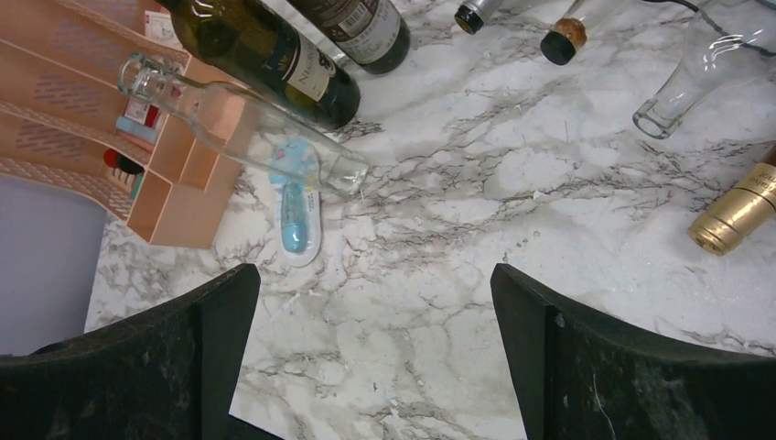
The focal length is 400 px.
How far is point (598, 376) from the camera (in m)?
0.076
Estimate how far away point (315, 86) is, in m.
0.409
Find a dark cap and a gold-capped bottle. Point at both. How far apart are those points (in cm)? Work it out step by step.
Dark cap: pixel (558, 50), depth ≈ 31.6 cm
Gold-capped bottle: pixel (742, 210), depth ≈ 26.3 cm
Gap in the image plane ≈ 16.4 cm
Depth gap = 31.6 - 26.3 = 5.3 cm
Distance = √(gap in the image plane² + depth gap²) = √(16.4² + 5.3²) = 17.2 cm
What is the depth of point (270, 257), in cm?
51.5
